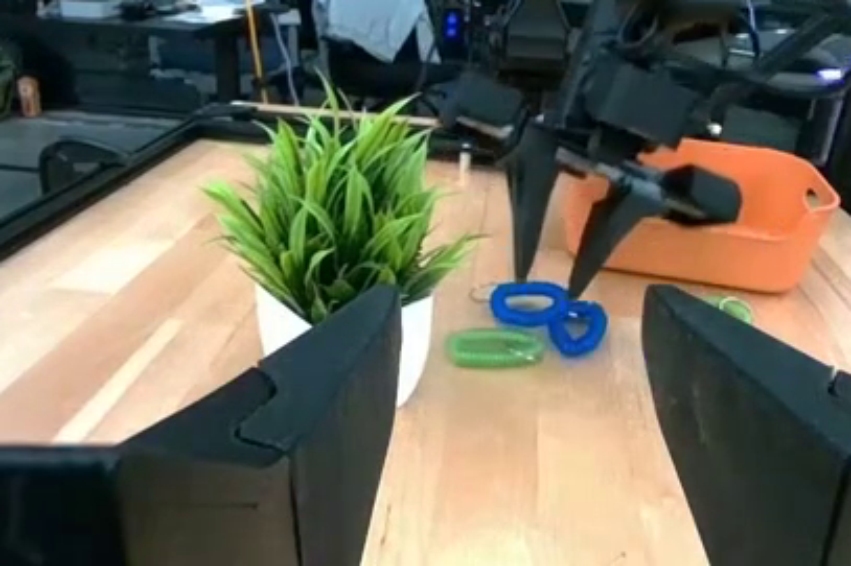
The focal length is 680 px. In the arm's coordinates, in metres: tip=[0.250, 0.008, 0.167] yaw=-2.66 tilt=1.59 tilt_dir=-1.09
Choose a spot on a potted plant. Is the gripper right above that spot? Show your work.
Potted plant: pixel (327, 222)
Going straight down, the gripper lands: below the image
Offset right in the image ≈ -0.065 m
Offset up in the image ≈ 0.177 m
Image right, in the arm's axes = (cos(yaw), sin(yaw)) = (cos(-2.66), sin(-2.66)) = (-0.886, -0.463)
Image up, in the arm's axes = (-sin(yaw), cos(yaw)) = (0.463, -0.886)
Move = offset right × image right + offset up × image up = -0.065 × (-0.886, -0.463) + 0.177 × (0.463, -0.886) = (0.140, -0.127) m
Goal = tip + move = (0.250, 0.008) + (0.140, -0.127) = (0.390, -0.119) m
Distance to move = √(0.140² + (-0.127)²) = 0.189 m
Lined up (within 0.02 m)? 0.189 ≥ 0.02, so no
